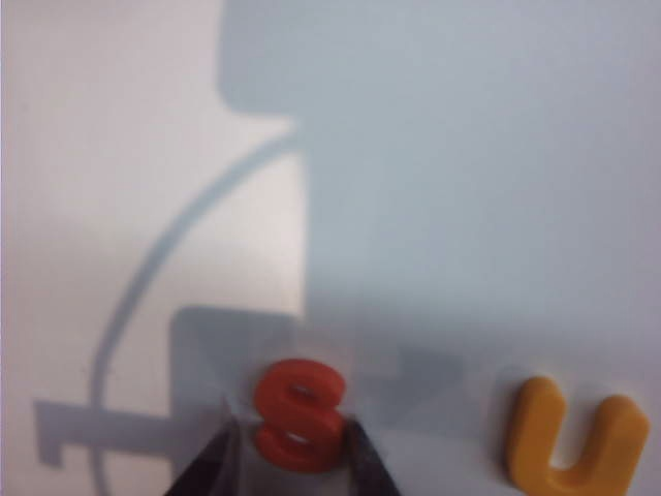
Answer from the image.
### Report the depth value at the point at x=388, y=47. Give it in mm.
86 mm

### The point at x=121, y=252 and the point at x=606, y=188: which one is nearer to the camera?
The point at x=606, y=188

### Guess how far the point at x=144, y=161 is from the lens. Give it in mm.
99 mm

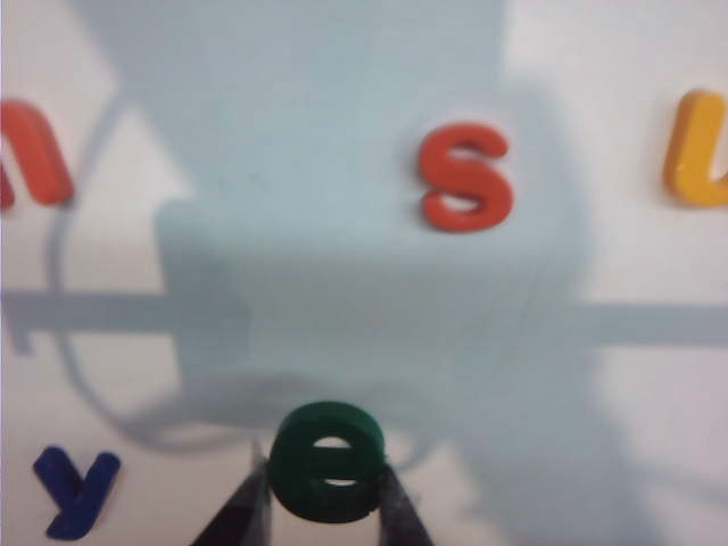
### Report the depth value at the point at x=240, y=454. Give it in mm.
149 mm

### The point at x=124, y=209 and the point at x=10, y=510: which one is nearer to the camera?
The point at x=124, y=209

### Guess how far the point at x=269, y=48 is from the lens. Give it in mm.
106 mm

